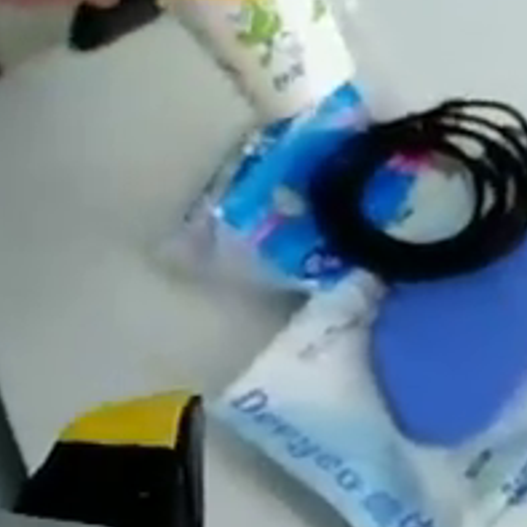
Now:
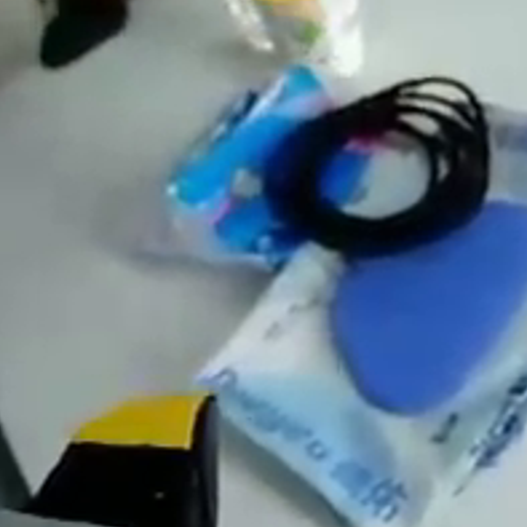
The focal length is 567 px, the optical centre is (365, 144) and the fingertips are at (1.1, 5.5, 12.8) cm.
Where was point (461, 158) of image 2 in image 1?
[508, 187]
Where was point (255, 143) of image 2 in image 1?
[298, 154]
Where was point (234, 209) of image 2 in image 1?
[279, 226]
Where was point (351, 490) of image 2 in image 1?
[381, 522]
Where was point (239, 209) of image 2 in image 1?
[284, 227]
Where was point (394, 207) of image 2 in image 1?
[438, 232]
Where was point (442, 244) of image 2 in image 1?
[483, 274]
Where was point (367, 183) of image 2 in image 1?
[411, 204]
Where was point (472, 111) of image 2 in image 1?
[523, 138]
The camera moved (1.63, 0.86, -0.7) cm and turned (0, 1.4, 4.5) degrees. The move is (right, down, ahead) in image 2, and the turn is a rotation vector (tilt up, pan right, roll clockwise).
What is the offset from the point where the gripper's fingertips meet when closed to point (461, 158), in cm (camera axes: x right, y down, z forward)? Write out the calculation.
In image 1: (508, 187)
Lens distortion: too large to triangulate
Depth: about 26.7 cm
Right of the camera = (x - centre x) * depth / focal length = (461 - 365) * 26.7 / 567 = 4.5 cm
Down from the camera = (y - centre y) * depth / focal length = (158 - 144) * 26.7 / 567 = 0.7 cm
From the fingertips = (right, down, depth) - fingertips = (4.5, 0.7, 26.7) - (1.1, 5.5, 12.8) = (3.4, -4.8, 13.9) cm
Would the fingertips close on that exact spot? no
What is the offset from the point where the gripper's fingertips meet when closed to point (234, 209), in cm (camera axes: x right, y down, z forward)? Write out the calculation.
In image 1: (279, 226)
Lens distortion: too large to triangulate
Depth: about 26.6 cm
Right of the camera: about -6.3 cm
Down from the camera: about 3.2 cm
From the fingertips = (right, down, depth) - fingertips = (-6.3, 3.2, 26.6) - (1.1, 5.5, 12.8) = (-7.4, -2.3, 13.8) cm
Would the fingertips close on that exact spot? no
